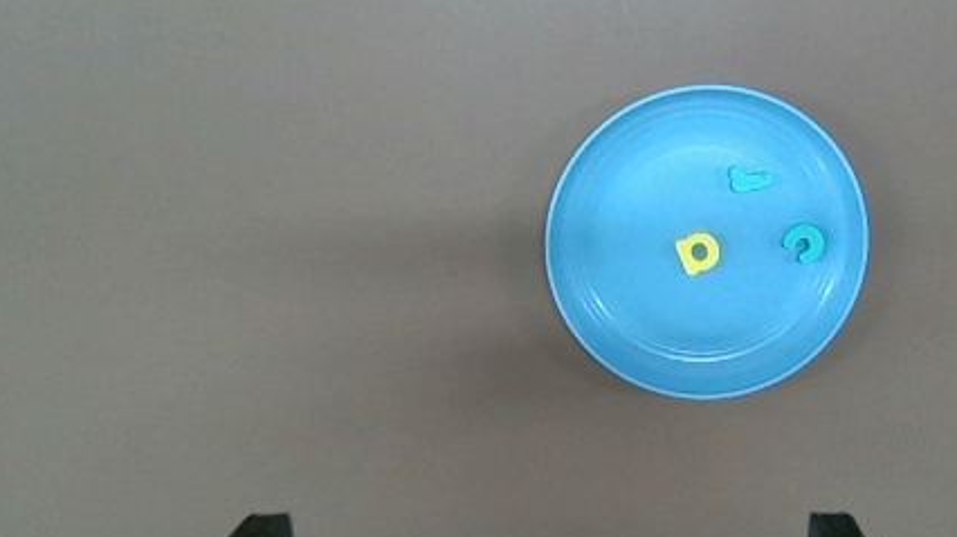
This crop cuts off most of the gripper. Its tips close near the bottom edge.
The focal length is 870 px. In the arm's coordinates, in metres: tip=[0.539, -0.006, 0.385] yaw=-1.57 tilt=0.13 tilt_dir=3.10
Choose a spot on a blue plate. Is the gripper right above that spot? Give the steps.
Blue plate: pixel (708, 210)
Where the gripper would land: (595, 173)
Gap right in the image ≈ 0.070 m
Gap up in the image ≈ -0.026 m
Image right, in the arm's axes = (cos(yaw), sin(yaw)) = (cos(-1.57), sin(-1.57)) = (0.001, -1.000)
Image up, in the arm's axes = (-sin(yaw), cos(yaw)) = (1.000, 0.001)
Move = gap right × image right + gap up × image up = 0.070 × (0.001, -1.000) + (-0.026) × (1.000, 0.001) = (-0.026, -0.070) m
New position = tip + move = (0.539, -0.006) + (-0.026, -0.070) = (0.513, -0.076) m
Length of the move = √((-0.026)² + (-0.070)²) = 0.075 m
Lined up (within 0.02 m)? 0.075 ≥ 0.02, so no
